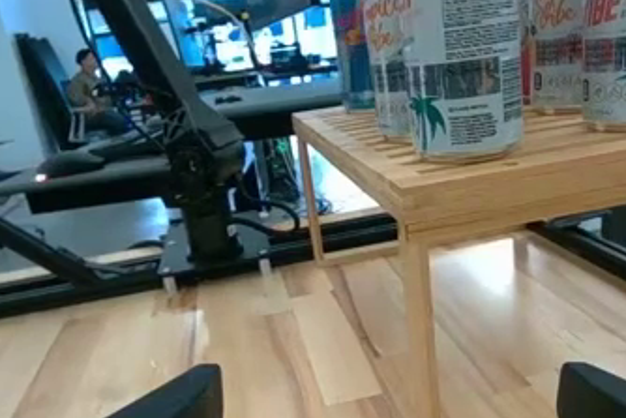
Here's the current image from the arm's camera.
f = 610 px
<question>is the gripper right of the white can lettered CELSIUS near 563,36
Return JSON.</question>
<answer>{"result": false}</answer>
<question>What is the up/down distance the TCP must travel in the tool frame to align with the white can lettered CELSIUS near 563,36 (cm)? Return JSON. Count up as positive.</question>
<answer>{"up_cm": 6.6}</answer>
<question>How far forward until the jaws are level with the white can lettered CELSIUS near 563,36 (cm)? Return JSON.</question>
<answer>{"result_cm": 31.3}</answer>
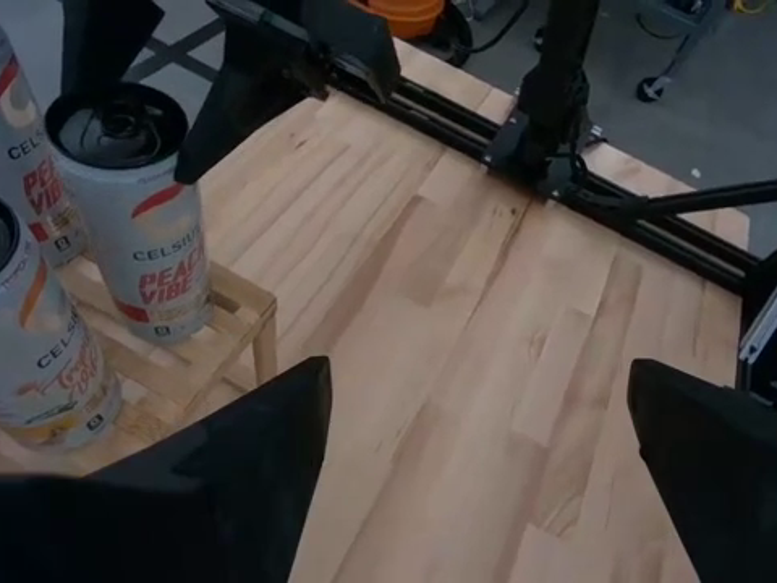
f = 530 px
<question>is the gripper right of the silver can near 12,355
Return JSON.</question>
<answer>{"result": true}</answer>
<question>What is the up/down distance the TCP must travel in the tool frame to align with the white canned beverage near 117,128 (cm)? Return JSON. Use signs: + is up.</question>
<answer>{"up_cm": 4.7}</answer>
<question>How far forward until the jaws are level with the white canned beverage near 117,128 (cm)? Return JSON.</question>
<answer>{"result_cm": 14.3}</answer>
